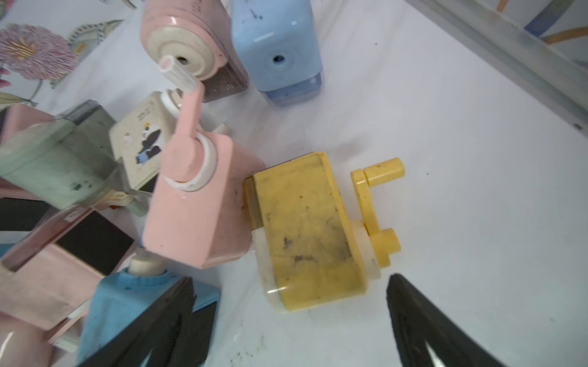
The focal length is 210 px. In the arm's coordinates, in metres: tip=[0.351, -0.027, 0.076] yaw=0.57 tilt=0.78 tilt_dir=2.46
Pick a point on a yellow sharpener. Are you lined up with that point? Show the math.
Yellow sharpener: pixel (306, 228)
Going straight down, the gripper lands at: (298, 284)
Error right in the image ≈ 0.005 m
Error up in the image ≈ 0.028 m
Image right, in the arm's axes = (cos(yaw), sin(yaw)) = (cos(0.57), sin(0.57)) = (0.842, 0.540)
Image up, in the arm's axes = (-sin(yaw), cos(yaw)) = (-0.540, 0.842)
Move = error right × image right + error up × image up = 0.005 × (0.842, 0.540) + 0.028 × (-0.540, 0.842) = (-0.011, 0.026) m
Goal = tip + move = (0.351, -0.027) + (-0.011, 0.026) = (0.340, -0.001) m
Distance to move = √((-0.011)² + 0.026²) = 0.028 m
Lined up (within 0.02 m)? 0.028 ≥ 0.02, so no
